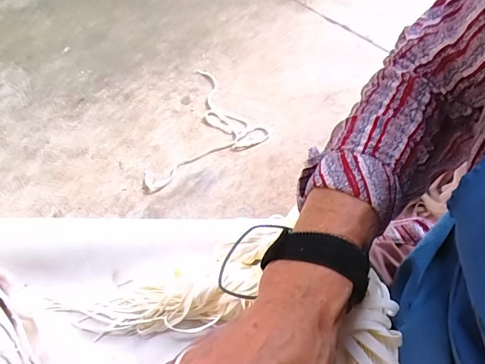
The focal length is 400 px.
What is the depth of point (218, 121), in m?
1.016
